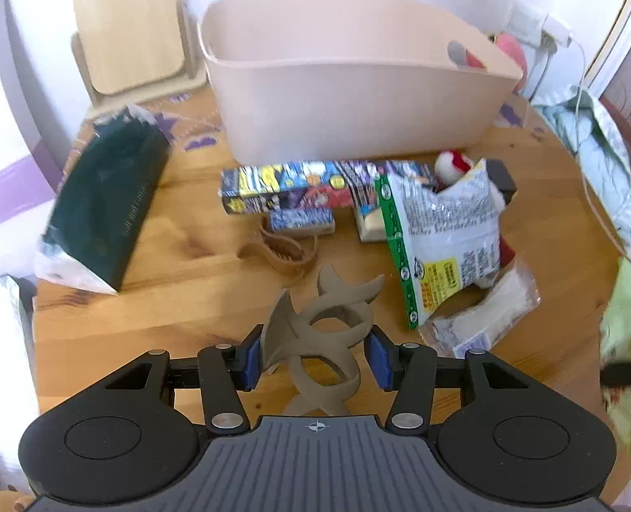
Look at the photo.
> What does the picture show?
A black gripper reaches over a round wooden table holding a pale bin, a cartoon-printed box, packets and claw-like hair clips.
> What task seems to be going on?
The gripper seems to be picking up a greyish-beige hair clip from the cluttered table.
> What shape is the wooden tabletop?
Round
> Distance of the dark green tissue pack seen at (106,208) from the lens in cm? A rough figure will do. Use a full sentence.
By my estimate, the dark green tissue pack seen at (106,208) is 21 centimeters from the camera.
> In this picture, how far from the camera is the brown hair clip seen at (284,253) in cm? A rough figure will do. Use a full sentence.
Measured from the camera, the brown hair clip seen at (284,253) is 24 centimeters away.
